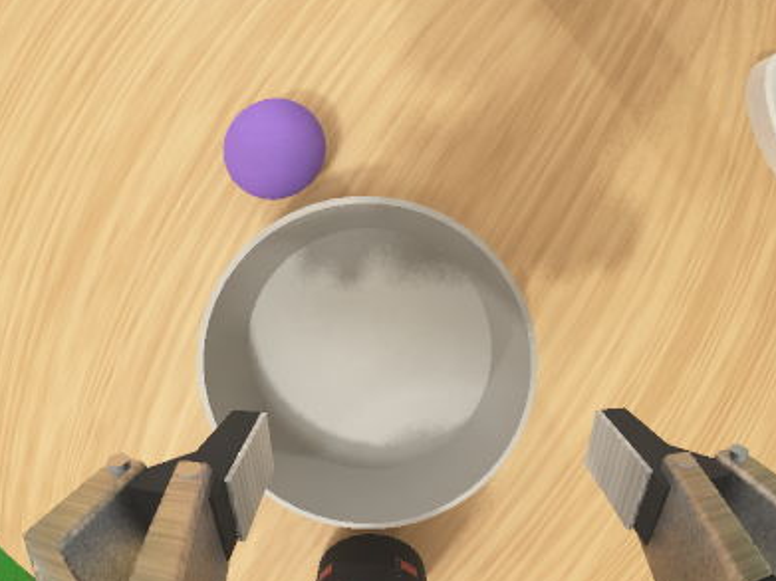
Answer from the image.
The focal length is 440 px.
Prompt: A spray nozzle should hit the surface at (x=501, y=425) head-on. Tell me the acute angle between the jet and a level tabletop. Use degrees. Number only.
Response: 5

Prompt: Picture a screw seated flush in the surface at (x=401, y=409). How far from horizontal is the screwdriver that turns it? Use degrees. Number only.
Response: 90

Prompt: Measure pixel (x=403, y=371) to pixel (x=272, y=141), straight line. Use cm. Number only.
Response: 10.5

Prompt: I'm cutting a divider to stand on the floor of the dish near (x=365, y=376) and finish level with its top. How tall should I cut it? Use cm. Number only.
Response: 3.9

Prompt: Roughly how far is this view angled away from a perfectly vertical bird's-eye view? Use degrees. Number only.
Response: 3

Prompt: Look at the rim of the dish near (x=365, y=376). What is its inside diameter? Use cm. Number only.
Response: 11.3

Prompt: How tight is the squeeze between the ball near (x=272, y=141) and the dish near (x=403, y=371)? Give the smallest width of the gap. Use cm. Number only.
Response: 1.2

